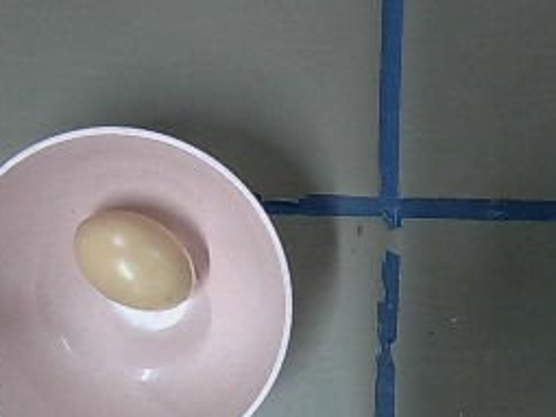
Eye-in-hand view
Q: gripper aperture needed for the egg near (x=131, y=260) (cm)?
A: 5.2 cm.
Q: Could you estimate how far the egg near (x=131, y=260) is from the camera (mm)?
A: 462 mm.
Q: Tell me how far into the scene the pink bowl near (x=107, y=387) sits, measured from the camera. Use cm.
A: 49.3 cm.
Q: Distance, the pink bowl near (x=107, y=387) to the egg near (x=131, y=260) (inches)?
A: 2.7 in.
